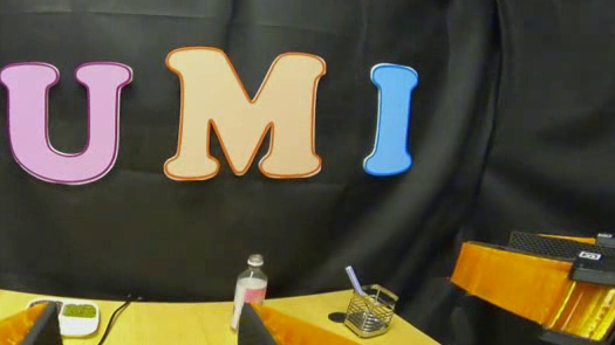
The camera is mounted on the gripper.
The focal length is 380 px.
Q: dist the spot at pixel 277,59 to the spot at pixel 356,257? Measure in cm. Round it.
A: 56 cm
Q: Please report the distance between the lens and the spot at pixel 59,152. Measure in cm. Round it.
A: 64 cm
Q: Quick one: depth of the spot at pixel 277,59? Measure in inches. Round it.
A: 30 in
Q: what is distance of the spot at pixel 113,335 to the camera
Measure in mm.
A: 572 mm
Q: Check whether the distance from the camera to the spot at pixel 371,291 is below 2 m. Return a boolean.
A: True
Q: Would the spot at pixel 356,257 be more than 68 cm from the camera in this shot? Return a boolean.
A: True
